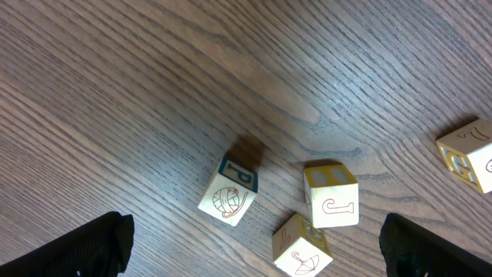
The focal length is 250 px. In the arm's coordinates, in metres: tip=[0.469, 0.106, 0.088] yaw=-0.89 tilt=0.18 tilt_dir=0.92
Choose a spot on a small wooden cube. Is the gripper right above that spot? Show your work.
Small wooden cube: at (330, 181)
Spot straight below the gripper: (251, 149)
Gap right in the picture ≈ 0.052 m
Gap up in the picture ≈ -0.012 m
Picture right, in the arm's axes = (cos(yaw), sin(yaw)) = (cos(-0.89), sin(-0.89)) = (0.629, -0.777)
Picture up, in the arm's axes = (-sin(yaw), cos(yaw)) = (0.777, 0.629)
Move = gap right × picture right + gap up × picture up = 0.052 × (0.629, -0.777) + (-0.012) × (0.777, 0.629) = (0.023, -0.048) m
New position = tip + move = (0.469, 0.106) + (0.023, -0.048) = (0.492, 0.058) m
Distance to move = √(0.023² + (-0.048)²) = 0.053 m
Lined up (within 0.02 m)? 0.053 ≥ 0.02, so no
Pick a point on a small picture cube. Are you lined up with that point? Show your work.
Small picture cube: at (229, 195)
Spot straight below the gripper: (251, 149)
Gap right in the picture ≈ -0.012 m
Gap up in the picture ≈ -0.021 m
Picture right, in the arm's axes = (cos(yaw), sin(yaw)) = (cos(-0.89), sin(-0.89)) = (0.629, -0.777)
Picture up, in the arm's axes = (-sin(yaw), cos(yaw)) = (0.777, 0.629)
Move = gap right × picture right + gap up × picture up = -0.012 × (0.629, -0.777) + (-0.021) × (0.777, 0.629) = (-0.024, -0.004) m
New position = tip + move = (0.469, 0.106) + (-0.024, -0.004) = (0.445, 0.102) m
Distance to move = √((-0.024)² + (-0.004)²) = 0.024 m
Lined up (within 0.02 m)? 0.024 ≥ 0.02, so no
